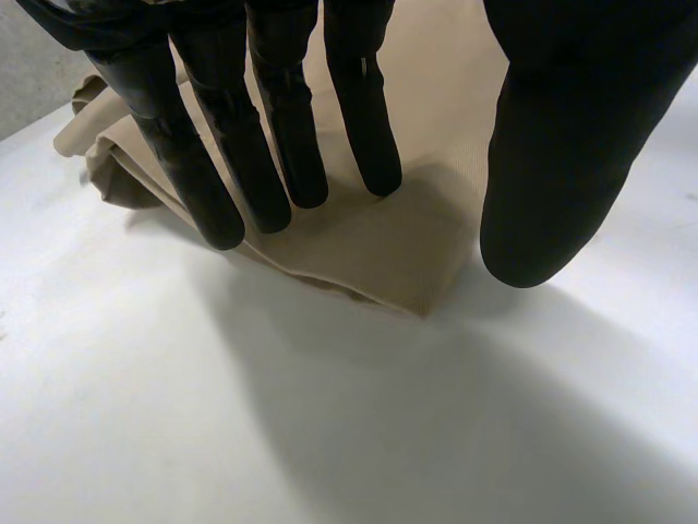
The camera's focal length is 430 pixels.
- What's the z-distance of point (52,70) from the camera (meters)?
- roughly 0.634 m
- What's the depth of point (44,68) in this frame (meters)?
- roughly 0.628 m
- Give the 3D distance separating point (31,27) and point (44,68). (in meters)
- roughly 0.051 m
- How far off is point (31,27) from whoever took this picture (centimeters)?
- roughly 60.4 cm
